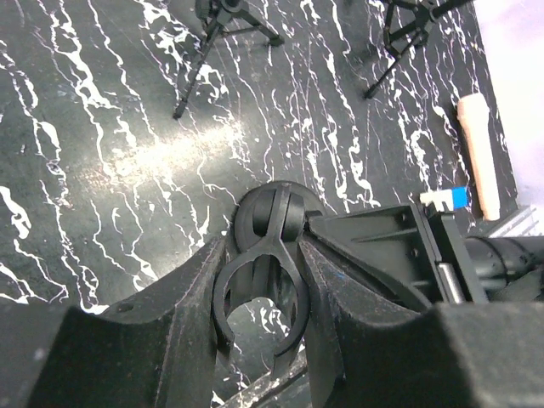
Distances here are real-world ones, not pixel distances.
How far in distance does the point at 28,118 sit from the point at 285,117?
290mm

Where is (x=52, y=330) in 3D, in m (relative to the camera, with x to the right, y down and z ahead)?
(-0.021, 0.012, 0.033)

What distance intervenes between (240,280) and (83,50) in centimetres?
34.0

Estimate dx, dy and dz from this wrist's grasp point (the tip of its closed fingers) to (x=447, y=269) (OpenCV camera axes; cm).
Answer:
(12.3, 2.4, 7.1)

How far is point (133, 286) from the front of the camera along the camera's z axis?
364 mm

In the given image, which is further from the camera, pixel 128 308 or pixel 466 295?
pixel 466 295

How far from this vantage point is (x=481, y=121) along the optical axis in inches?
22.86

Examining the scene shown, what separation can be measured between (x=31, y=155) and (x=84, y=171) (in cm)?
4.8

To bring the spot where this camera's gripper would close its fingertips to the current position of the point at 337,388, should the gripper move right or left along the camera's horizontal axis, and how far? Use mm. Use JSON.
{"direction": "right", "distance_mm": 18}

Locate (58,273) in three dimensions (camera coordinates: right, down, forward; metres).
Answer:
(-0.209, 0.067, 0.332)

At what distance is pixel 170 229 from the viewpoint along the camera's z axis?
1.252 ft

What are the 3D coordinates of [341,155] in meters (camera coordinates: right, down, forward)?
(0.111, -0.076, 0.491)

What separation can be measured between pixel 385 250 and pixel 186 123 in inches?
10.48

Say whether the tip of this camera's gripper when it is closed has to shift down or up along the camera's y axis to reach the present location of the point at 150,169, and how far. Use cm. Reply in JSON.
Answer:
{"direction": "up", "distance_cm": 6.0}

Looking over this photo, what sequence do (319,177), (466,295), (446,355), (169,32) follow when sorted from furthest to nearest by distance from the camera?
1. (319,177)
2. (169,32)
3. (466,295)
4. (446,355)

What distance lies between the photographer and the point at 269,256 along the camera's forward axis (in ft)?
0.415

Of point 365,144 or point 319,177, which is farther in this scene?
point 365,144

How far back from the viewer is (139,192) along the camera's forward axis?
0.367 m

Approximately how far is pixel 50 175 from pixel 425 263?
347 mm

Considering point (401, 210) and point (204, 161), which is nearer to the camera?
point (401, 210)

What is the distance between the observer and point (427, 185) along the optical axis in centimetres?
57.4

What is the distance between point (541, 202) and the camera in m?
0.705

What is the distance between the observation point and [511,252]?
9.77 inches

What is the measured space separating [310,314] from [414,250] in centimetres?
16.1

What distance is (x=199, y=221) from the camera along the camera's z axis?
396 mm

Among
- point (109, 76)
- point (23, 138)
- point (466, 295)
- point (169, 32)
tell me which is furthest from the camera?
point (169, 32)

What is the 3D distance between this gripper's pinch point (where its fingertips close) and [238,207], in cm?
27.1
